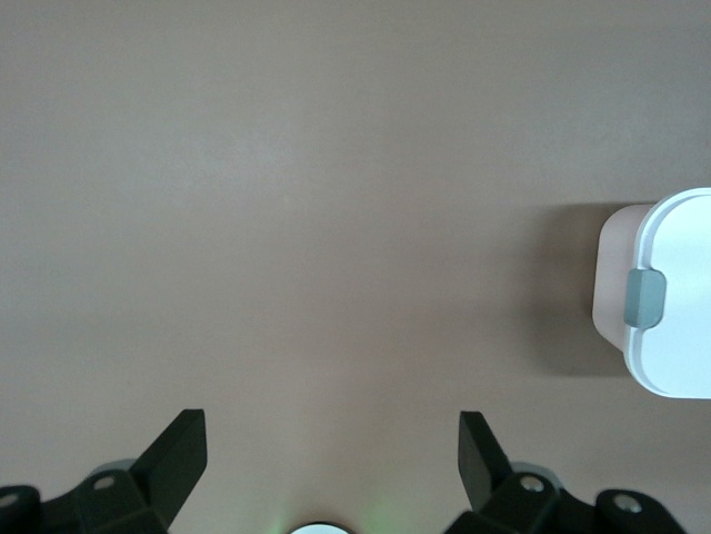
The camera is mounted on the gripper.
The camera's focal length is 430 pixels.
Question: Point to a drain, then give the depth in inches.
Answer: Not in this picture.

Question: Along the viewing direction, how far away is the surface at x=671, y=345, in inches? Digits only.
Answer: 18.8

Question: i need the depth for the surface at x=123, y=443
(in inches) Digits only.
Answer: 26.9

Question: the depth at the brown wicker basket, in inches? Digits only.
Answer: Not in frame.

